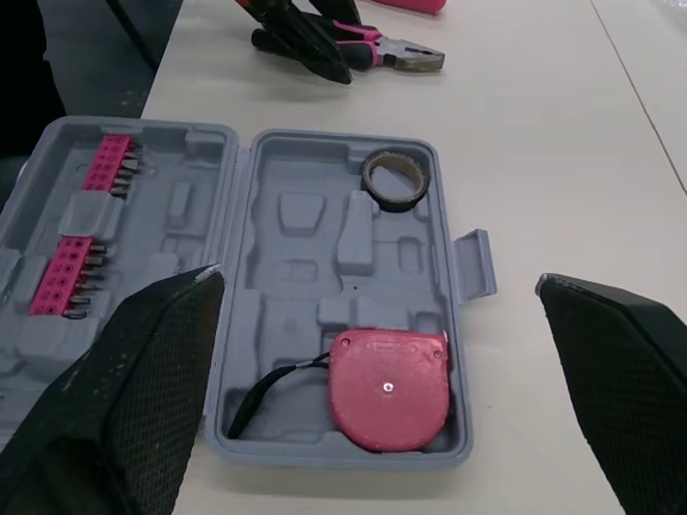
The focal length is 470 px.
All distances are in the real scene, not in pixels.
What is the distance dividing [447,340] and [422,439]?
0.173ft

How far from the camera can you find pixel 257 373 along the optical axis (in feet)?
0.725

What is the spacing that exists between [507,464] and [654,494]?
17.7cm

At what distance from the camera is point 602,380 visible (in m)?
0.077

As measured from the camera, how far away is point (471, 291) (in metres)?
0.241

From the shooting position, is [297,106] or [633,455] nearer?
[633,455]

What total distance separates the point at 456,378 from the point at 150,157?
229 mm

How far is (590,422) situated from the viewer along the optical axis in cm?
8.1

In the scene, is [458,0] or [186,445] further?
[458,0]

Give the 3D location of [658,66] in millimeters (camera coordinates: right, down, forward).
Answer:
(293, -178, 420)

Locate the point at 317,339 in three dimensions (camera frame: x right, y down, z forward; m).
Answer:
(-0.013, 0.042, 0.242)

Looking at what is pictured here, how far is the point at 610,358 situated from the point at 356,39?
354 mm

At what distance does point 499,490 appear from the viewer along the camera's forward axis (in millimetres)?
219

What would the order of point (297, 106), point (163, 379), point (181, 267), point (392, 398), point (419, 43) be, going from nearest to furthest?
point (163, 379) → point (392, 398) → point (181, 267) → point (297, 106) → point (419, 43)

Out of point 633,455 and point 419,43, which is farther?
point 419,43

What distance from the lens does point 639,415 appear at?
0.068 m

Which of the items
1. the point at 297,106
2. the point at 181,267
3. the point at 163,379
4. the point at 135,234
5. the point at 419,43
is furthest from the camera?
the point at 419,43

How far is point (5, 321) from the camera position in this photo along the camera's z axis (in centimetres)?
22.8

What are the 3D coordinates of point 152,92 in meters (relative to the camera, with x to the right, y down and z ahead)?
(-0.142, -0.122, 0.342)

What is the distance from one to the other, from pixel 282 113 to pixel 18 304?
0.204 m

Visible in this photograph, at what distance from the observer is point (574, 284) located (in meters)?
0.087

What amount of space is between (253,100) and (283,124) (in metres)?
0.033

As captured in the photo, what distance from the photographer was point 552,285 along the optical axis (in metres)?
0.096
